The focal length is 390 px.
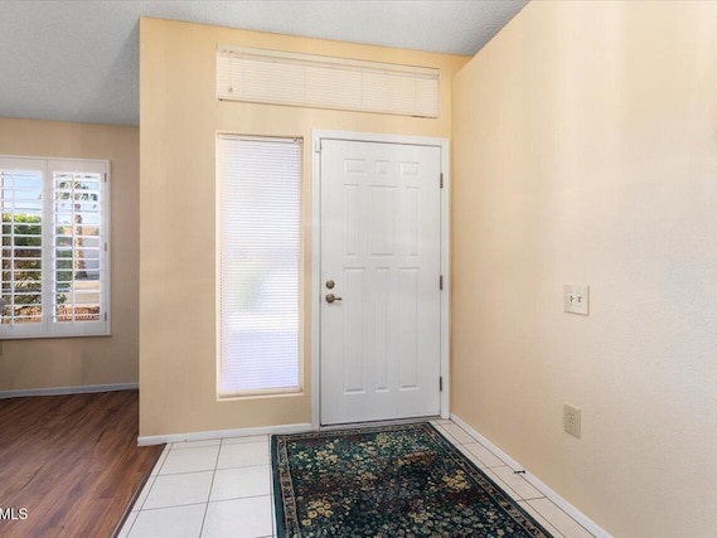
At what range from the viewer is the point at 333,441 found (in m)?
2.47

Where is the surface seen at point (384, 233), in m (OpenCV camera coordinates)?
(0.18, -0.25, 2.75)

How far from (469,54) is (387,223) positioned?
1388 mm

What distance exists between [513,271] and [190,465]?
82.9 inches

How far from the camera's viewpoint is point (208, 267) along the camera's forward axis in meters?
2.49

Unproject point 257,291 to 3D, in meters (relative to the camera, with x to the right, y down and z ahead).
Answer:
(-0.68, 0.15, 2.61)

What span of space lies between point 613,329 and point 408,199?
152 centimetres

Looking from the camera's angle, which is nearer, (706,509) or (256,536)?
(706,509)

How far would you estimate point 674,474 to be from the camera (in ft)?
4.57

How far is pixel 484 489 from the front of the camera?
6.50ft

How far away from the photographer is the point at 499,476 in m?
2.12

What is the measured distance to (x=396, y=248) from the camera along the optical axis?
109 inches

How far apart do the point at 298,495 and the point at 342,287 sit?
1.27 metres

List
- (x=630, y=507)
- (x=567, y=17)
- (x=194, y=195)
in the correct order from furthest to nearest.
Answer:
(x=194, y=195) > (x=567, y=17) > (x=630, y=507)

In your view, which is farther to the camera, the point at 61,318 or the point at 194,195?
the point at 61,318

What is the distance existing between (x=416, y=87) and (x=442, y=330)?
5.73 feet

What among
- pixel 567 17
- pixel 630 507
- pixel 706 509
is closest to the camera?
pixel 706 509

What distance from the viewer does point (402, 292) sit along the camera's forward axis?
2792mm

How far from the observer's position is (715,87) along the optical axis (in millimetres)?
1262

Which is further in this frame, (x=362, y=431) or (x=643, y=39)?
(x=362, y=431)

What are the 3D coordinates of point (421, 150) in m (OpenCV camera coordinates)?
(0.44, -0.84, 2.80)

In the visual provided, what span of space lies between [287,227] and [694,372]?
2.16 meters

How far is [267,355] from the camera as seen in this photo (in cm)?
264
